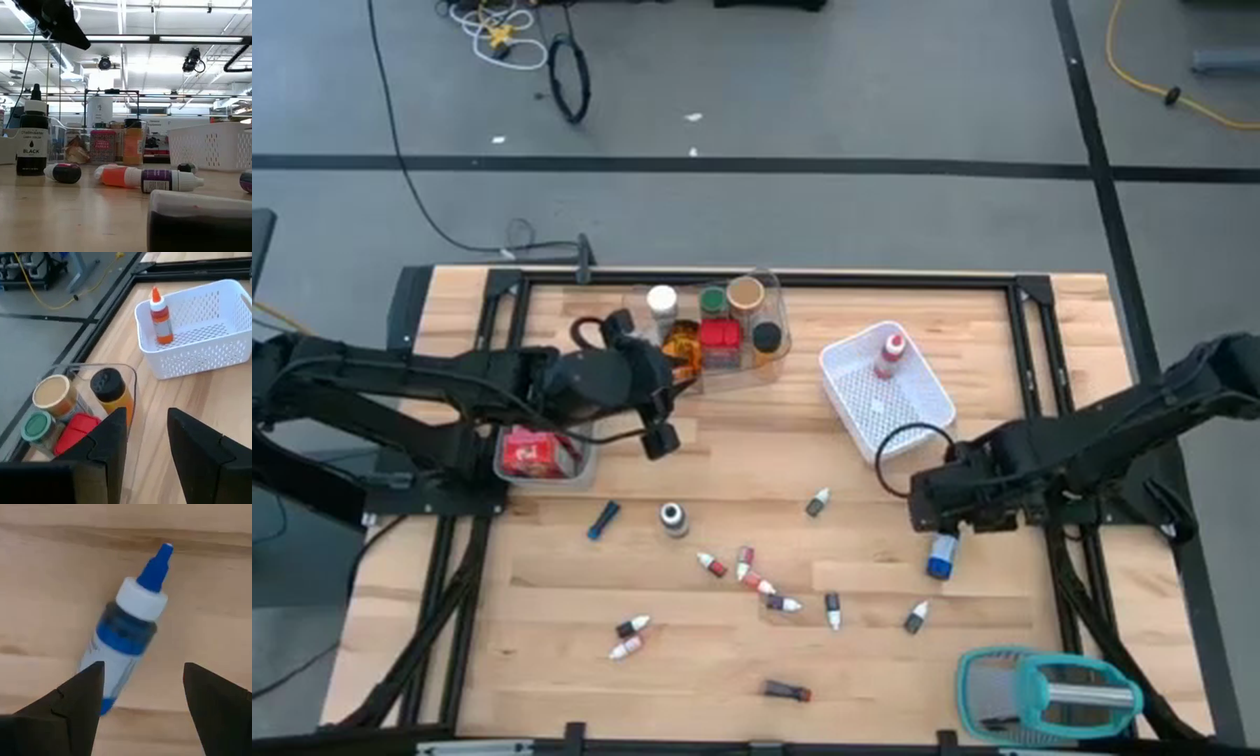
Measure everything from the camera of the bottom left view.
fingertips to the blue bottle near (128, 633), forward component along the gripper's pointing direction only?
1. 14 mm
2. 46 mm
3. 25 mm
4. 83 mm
3

